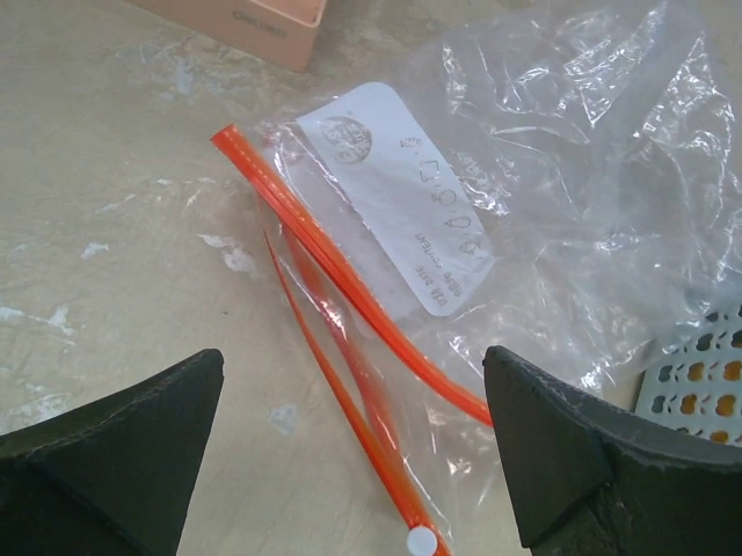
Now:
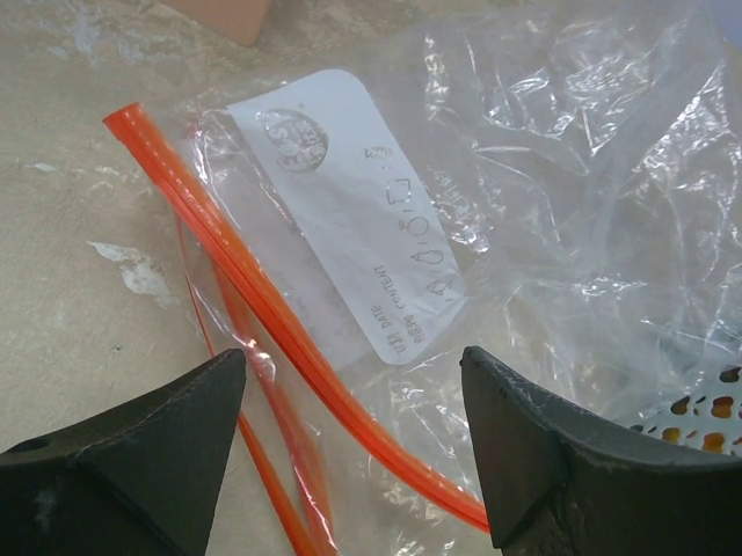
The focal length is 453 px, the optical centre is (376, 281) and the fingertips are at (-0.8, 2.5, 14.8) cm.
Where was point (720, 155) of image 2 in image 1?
[712, 115]
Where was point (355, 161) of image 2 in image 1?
[393, 151]
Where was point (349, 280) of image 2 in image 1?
[396, 247]
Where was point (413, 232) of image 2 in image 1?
[444, 202]
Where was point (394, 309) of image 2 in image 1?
[435, 268]
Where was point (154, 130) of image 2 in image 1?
[245, 142]
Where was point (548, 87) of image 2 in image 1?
[550, 74]
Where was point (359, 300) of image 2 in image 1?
[406, 263]
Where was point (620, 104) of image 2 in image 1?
[612, 81]
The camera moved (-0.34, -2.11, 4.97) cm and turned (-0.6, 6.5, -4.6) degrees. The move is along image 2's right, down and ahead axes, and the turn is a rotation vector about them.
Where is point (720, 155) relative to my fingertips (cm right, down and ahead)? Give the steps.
Match in image 1: (712, 115)
Lens distortion: small
With the camera's turn undone = (712, 115) rotated by (0.6, -6.5, 4.6) degrees = (650, 146)
Shift in x = 650 − 720 = -70 px
Pixels from centre = 650 − 376 = 274 px
Depth = (focal length × move right − pixels from centre × move ahead) ÷ shift = (453 × (-0.34) − 274 × 4.97) ÷ (-70) = (-154.02 − 1361.78) ÷ (-70) = -1515.8 ÷ (-70) = 21.7 cm
Right of the camera ≈ 16.8 cm
Down from the camera ≈ -6.1 cm
Offset = (right, down, depth) − fingertips = (16.8, -6.1, 21.7) − (-0.8, 2.5, 14.8) = (17.6, -8.6, 6.9) cm
Between the fingers? no
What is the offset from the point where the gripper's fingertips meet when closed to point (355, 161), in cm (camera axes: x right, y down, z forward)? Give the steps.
Match in image 1: (393, 151)
Lens distortion: small
With the camera's turn undone = (393, 151) rotated by (0.6, -6.5, 4.6) degrees = (352, 145)
Shift in y = 145 − 161 = -16 px
Pixels from centre = 145 − 281 = -136 px
Depth = (focal length × move down − pixels from centre × move ahead) ÷ shift = (453 × (-2.11) − (-136) × 4.97) ÷ (-16) = (-955.83 − (-675.92)) ÷ (-16) = -279.91 ÷ (-16) = 17.5 cm
Right of the camera = (x − centre x) × depth ÷ focal length = (355 − 376) × 17.5 ÷ 453 = -0.8 cm
Down from the camera = (y − centre y) × depth ÷ focal length = (161 − 281) × 17.5 ÷ 453 = -4.6 cm
Offset = (right, down, depth) − fingertips = (-0.8, -4.6, 17.5) − (-0.8, 2.5, 14.8) = (0.0, -7.1, 2.7) cm
Between the fingers? no
